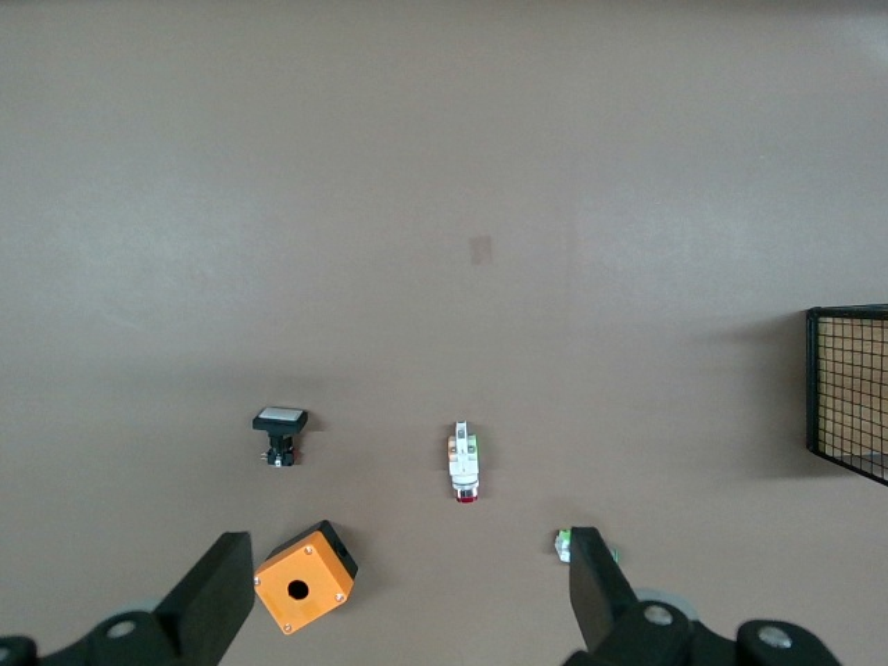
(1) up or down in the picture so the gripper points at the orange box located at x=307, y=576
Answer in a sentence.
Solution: For the jaws to point directly at the orange box, the camera frame direction is down.
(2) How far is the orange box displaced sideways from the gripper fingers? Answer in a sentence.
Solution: Seen from the wrist camera, the orange box is offset from the fingertips by 133 millimetres left.
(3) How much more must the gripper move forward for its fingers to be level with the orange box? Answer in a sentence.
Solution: The approach depth from the fingertips to the orange box is about 358 millimetres.
